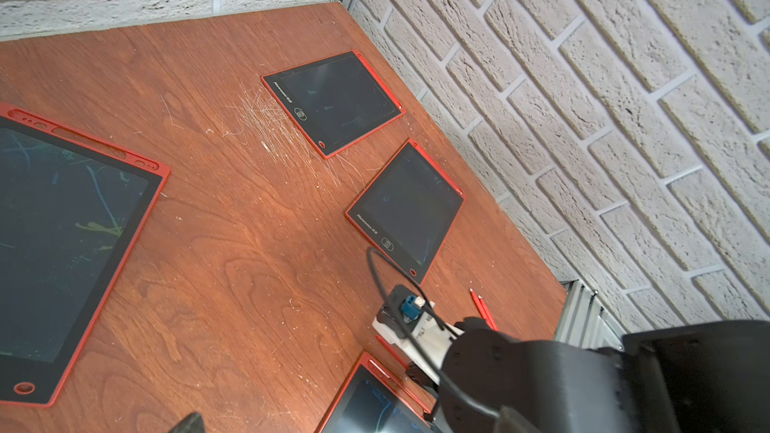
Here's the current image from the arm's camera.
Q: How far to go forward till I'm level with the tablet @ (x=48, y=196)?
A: 192 mm
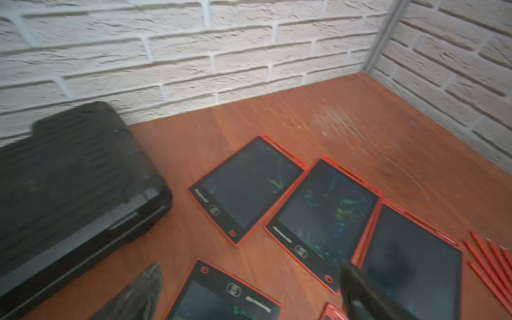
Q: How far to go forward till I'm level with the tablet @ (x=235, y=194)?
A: 223 mm
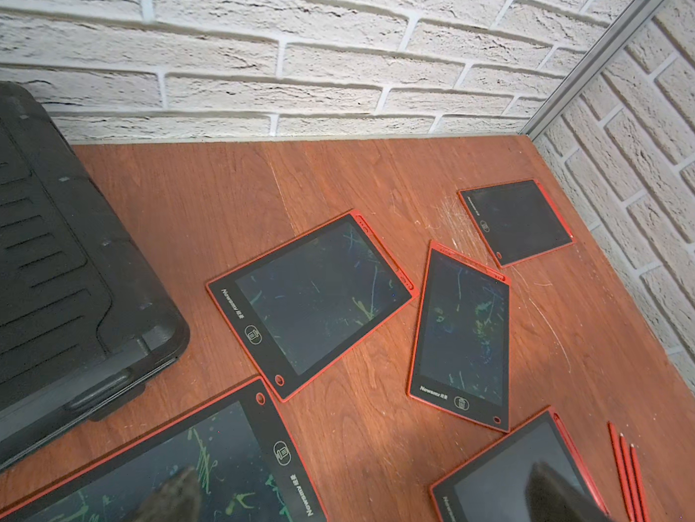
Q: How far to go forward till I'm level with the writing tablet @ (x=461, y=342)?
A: 298 mm
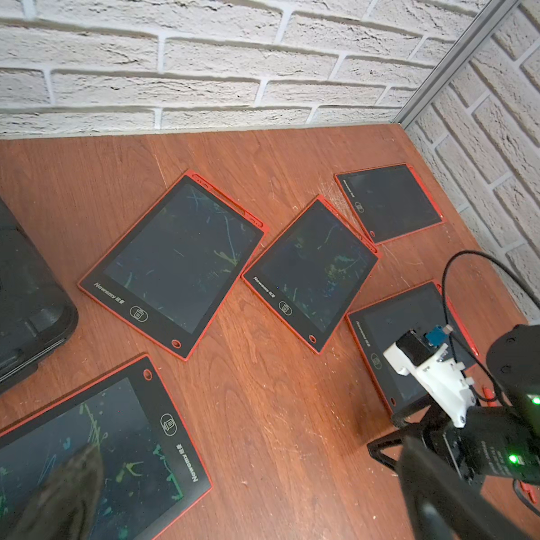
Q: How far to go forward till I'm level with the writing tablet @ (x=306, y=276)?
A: 331 mm
